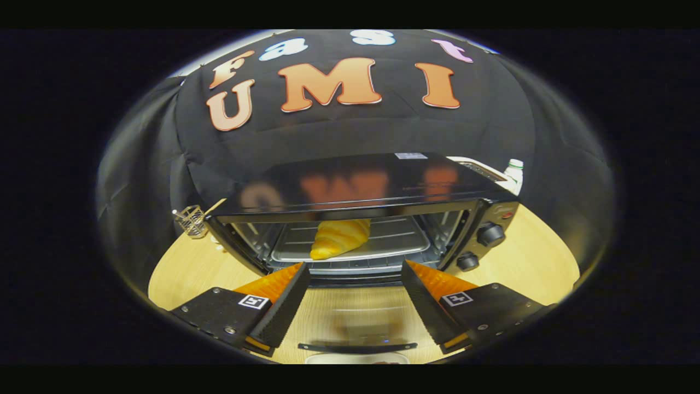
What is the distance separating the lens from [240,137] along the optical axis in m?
0.650

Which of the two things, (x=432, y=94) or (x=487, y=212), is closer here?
(x=487, y=212)

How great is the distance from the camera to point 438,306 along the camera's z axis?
0.071 meters

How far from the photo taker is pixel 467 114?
551mm

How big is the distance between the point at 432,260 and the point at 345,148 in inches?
23.07

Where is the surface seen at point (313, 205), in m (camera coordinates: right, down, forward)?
(-0.039, 0.001, 0.168)

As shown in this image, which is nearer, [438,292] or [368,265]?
[438,292]

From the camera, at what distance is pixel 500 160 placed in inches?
25.06

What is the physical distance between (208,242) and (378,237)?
1.694ft

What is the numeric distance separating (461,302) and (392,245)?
0.219 m

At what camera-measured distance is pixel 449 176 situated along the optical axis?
0.212 metres

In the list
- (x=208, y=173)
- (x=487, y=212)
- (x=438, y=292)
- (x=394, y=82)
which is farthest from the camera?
(x=208, y=173)

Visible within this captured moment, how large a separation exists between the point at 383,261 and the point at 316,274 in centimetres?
10.6

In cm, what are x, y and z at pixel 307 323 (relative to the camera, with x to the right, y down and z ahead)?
(-7.1, 20.8, 20.8)

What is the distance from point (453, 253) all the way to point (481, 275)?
156 mm

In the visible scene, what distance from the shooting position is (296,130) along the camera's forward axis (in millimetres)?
640

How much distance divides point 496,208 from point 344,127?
62.8 cm

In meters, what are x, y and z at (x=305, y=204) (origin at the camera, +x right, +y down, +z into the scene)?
(-0.047, 0.000, 0.171)

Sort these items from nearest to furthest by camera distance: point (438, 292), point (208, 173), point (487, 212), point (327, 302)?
point (438, 292) → point (487, 212) → point (327, 302) → point (208, 173)

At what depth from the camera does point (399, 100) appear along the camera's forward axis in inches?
21.79

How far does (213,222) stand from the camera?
0.169m

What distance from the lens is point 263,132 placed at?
0.642 meters
